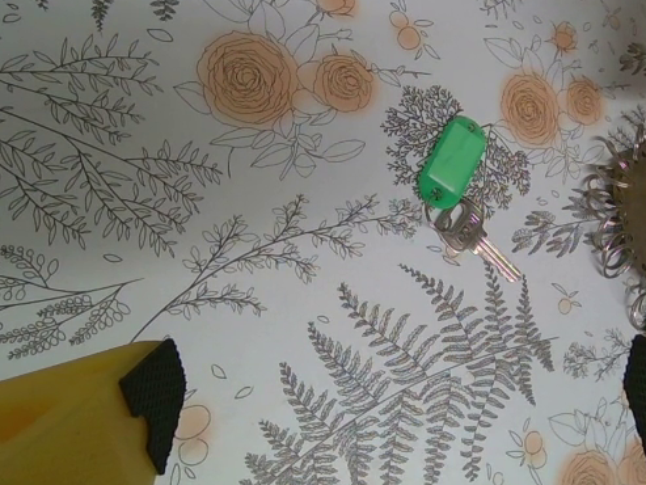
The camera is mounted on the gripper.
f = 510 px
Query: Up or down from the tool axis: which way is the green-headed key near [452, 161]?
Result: down
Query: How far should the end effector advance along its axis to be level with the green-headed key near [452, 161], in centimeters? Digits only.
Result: 14.9
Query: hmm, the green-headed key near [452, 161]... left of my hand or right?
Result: right
